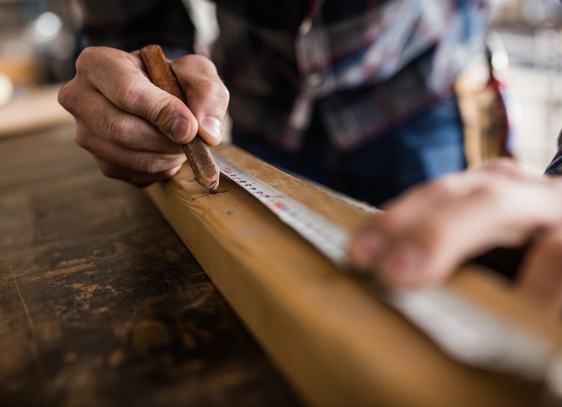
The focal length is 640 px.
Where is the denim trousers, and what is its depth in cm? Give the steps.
Position in the image: (375, 155)
Edge pixels: (235, 143), (463, 147)
Span in pixels = √((463 − 235)² + (147 − 143)²) = 228 px
Physical span ≈ 29.0 cm
Distance from the camera = focal length × physical span ÷ span in pixels = 640 × 29.0 ÷ 228 = 81.4 cm
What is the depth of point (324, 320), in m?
0.326
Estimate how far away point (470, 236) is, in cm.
32.6
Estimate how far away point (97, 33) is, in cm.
75.0
